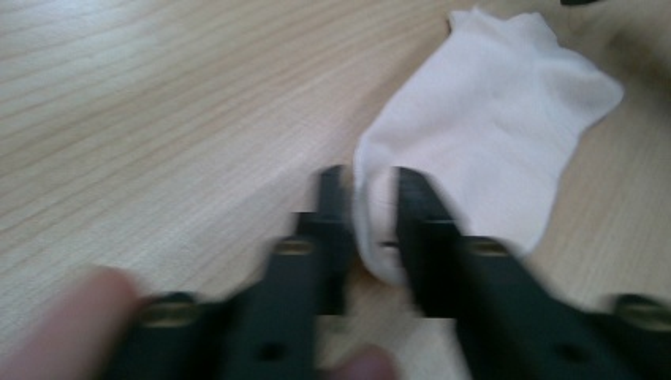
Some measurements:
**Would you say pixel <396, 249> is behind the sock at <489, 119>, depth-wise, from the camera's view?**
No.

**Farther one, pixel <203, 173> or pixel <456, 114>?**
pixel <456, 114>

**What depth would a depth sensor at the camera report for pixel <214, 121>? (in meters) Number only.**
0.116

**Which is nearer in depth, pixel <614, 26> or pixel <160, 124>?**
pixel <160, 124>

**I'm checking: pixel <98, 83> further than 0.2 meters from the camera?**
No.

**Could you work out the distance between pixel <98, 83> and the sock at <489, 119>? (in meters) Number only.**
0.148

